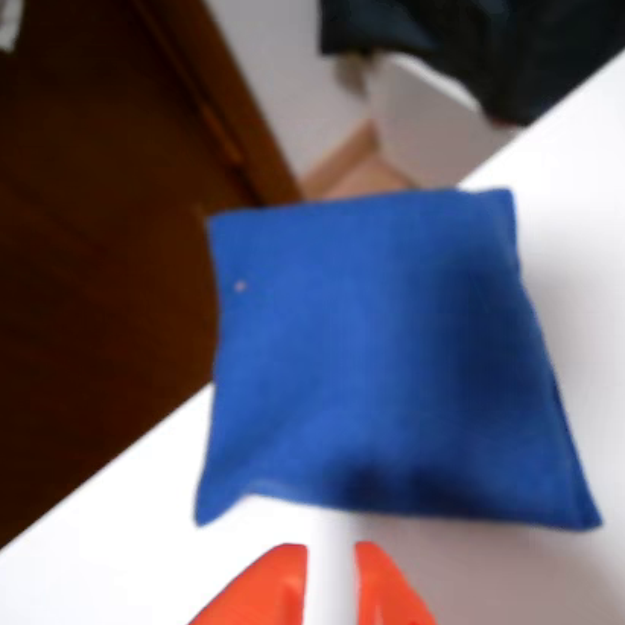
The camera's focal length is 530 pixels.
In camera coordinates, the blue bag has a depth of 144 millimetres.
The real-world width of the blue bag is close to 92 millimetres.
